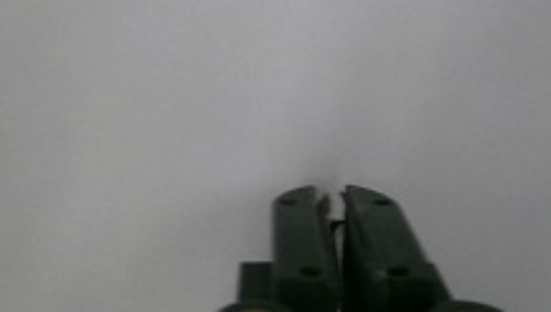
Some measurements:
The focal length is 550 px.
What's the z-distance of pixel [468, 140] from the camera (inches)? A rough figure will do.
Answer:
~4 inches
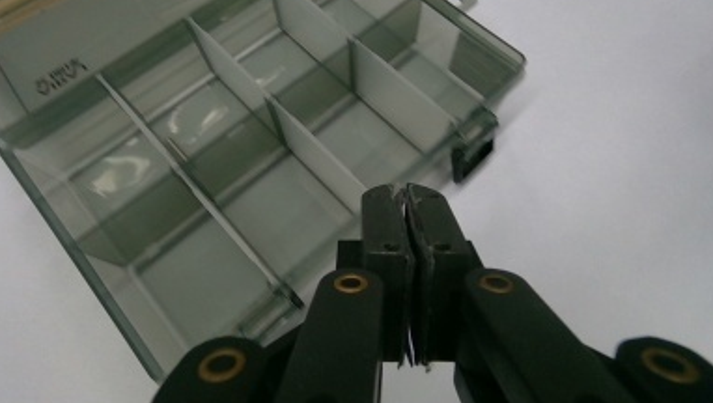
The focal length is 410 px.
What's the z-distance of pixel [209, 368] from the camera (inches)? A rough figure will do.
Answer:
~2 inches
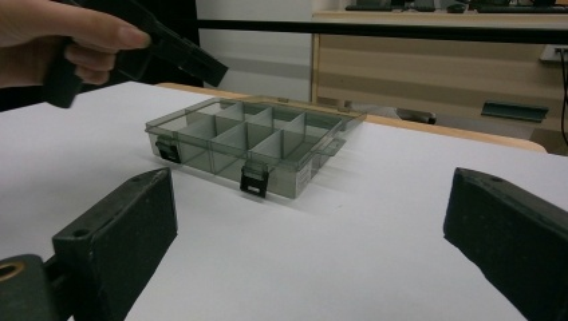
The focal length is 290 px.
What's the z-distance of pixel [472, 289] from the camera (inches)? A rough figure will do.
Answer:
~7 inches
